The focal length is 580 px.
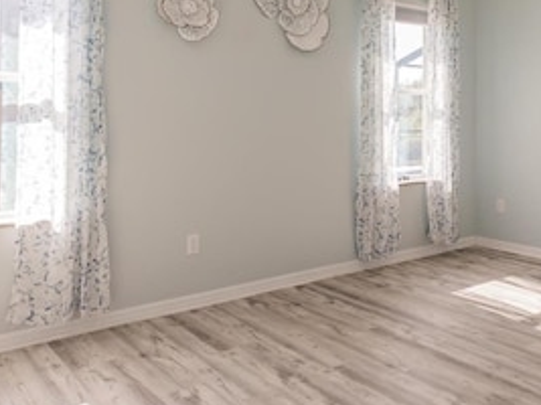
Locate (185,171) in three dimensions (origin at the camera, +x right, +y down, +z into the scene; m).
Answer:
(-0.52, -0.21, 3.78)

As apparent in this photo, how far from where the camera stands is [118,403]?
2727 mm

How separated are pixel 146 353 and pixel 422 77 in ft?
10.6

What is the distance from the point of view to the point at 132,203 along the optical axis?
11.9ft

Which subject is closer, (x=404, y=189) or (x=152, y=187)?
(x=152, y=187)

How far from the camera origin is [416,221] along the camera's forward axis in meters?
5.02

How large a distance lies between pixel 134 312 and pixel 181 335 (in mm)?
390

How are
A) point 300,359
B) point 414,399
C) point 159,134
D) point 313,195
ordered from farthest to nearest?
point 313,195 > point 159,134 > point 300,359 > point 414,399

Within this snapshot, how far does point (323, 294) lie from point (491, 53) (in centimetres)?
280

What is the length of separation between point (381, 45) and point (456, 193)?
5.13 feet

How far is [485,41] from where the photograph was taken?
5.16 metres

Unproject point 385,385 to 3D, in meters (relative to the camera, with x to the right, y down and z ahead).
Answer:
(0.55, 0.84, 2.77)

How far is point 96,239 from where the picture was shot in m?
3.43

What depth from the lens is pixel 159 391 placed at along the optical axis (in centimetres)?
282

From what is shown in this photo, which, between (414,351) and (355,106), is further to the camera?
(355,106)

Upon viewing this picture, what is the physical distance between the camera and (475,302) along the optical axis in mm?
3857

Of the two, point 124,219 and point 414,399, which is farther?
point 124,219

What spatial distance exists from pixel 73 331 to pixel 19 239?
63cm

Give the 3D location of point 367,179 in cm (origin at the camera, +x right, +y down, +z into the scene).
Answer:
(78, -19, 452)

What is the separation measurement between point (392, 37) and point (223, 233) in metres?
2.06

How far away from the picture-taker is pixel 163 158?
3686mm

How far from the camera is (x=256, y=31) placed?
394 cm

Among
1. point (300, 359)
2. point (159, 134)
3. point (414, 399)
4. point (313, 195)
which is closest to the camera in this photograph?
point (414, 399)
